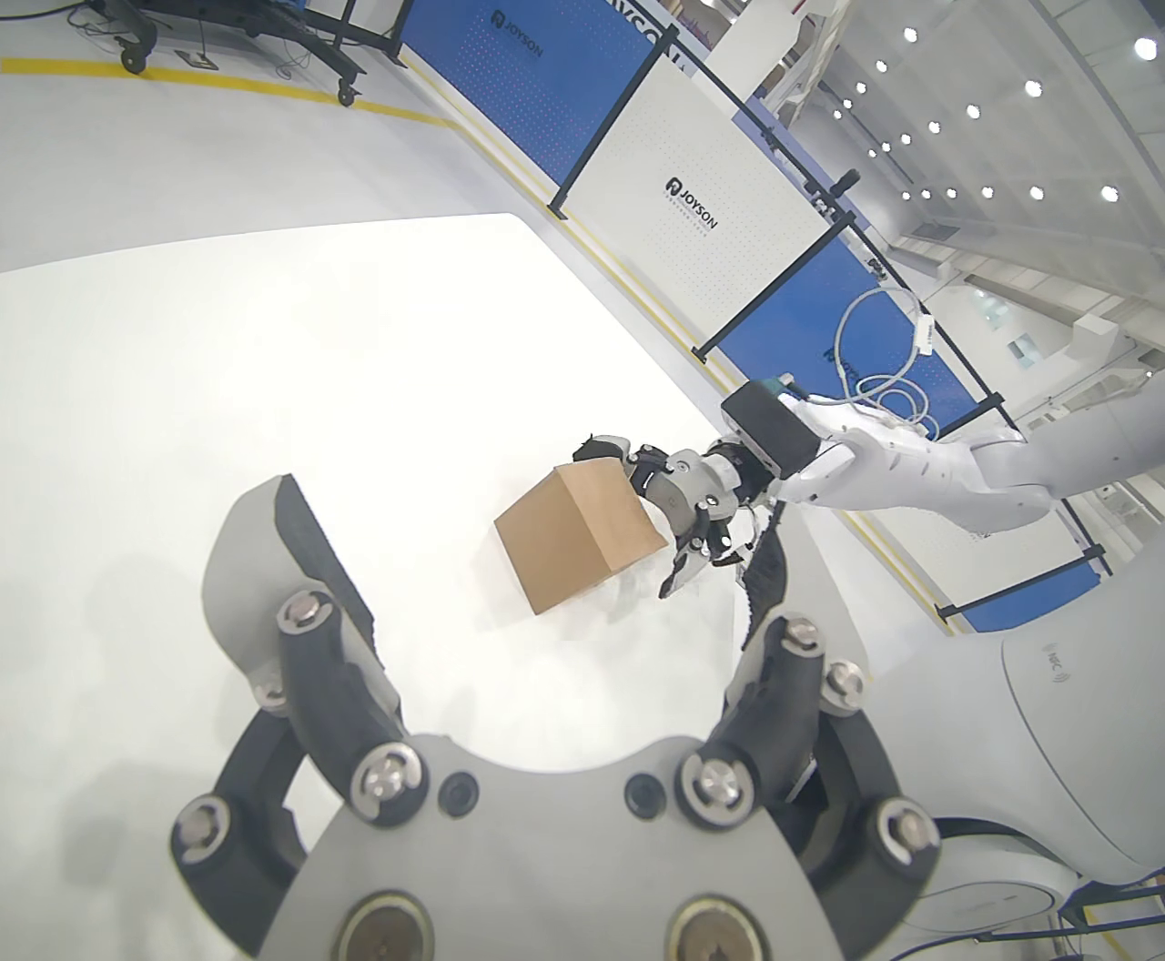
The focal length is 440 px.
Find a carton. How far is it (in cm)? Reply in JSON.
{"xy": [583, 538], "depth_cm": 28.6}
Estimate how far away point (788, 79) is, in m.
4.272
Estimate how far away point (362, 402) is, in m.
0.322
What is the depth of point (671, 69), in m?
2.264
